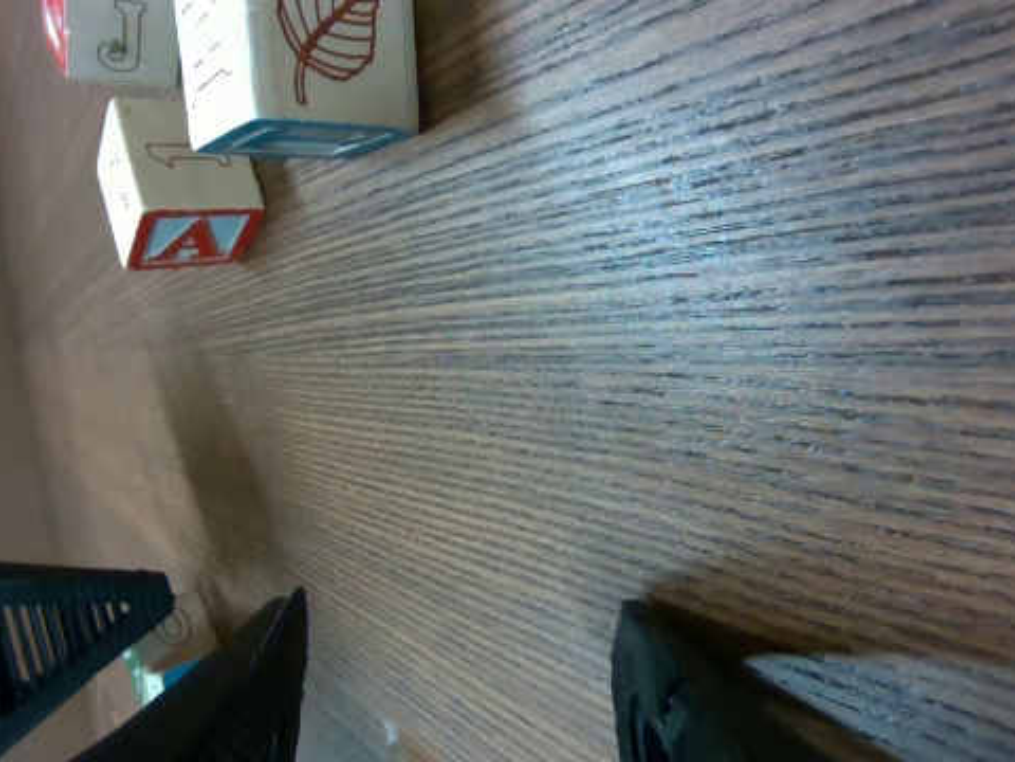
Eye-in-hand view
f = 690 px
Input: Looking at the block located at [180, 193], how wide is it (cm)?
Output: 3.7 centimetres
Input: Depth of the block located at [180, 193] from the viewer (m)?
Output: 0.157 metres
